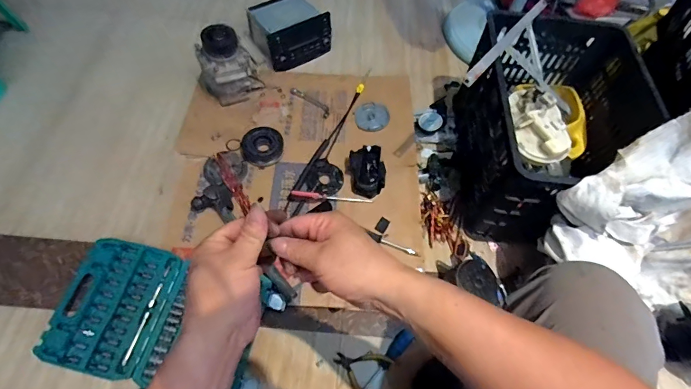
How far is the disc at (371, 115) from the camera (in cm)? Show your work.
Edge pixels: (354, 117), (390, 117)
Physical size parallel to the image plane ~ 10.0 cm
Apparent size = 390 - 354 = 36 px
Focal length ~ 370 px
Distance = focal length * physical size / apparent size = 370 * 10.0 / 36 = 102.8 cm
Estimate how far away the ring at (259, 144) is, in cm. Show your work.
Edge pixels: (239, 147), (284, 147)
Physical size parallel to the image plane ~ 11.3 cm
Apparent size = 284 - 239 = 45 px
Distance = focal length * physical size / apparent size = 370 * 11.3 / 45 = 92.9 cm
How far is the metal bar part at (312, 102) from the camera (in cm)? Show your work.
Edge pixels: (292, 87), (329, 115)
Physical size parallel to the image plane ~ 13.1 cm
Apparent size = sqrt((329 - 292)**2 + (115 - 87)**2) = 46 px
Distance = focal length * physical size / apparent size = 370 * 13.1 / 46 = 105.4 cm
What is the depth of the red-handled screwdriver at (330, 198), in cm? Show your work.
Edge pixels: (289, 193), (371, 202)
Physical size parallel to the image plane ~ 19.8 cm
Apparent size = sqrt((371 - 289)**2 + (202 - 193)**2) = 82 px
Distance = focal length * physical size / apparent size = 370 * 19.8 / 82 = 89.3 cm
